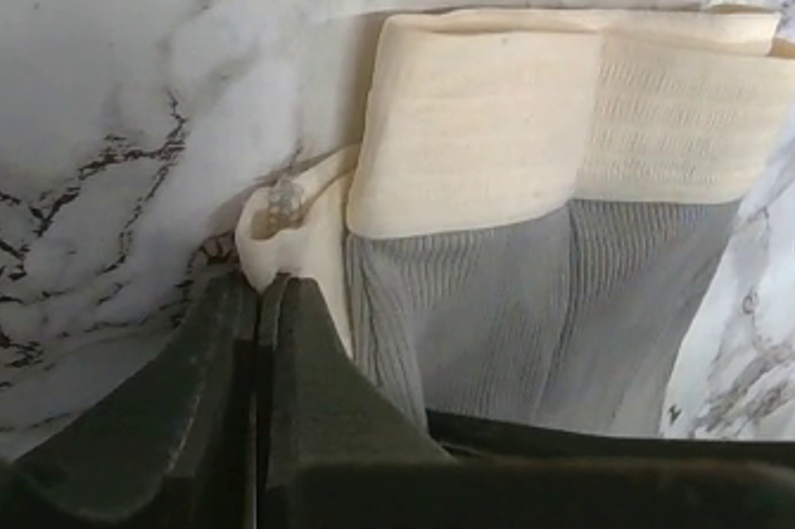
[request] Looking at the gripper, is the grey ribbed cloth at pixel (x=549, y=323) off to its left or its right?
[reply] To line up with the grey ribbed cloth at pixel (x=549, y=323), the gripper must shift right.
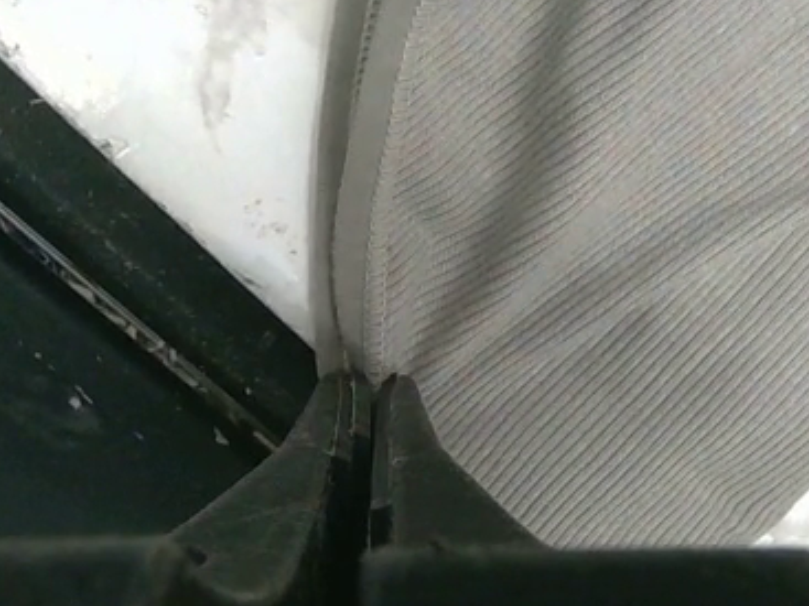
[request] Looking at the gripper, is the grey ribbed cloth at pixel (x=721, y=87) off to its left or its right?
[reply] To line up with the grey ribbed cloth at pixel (x=721, y=87), the gripper must shift right.
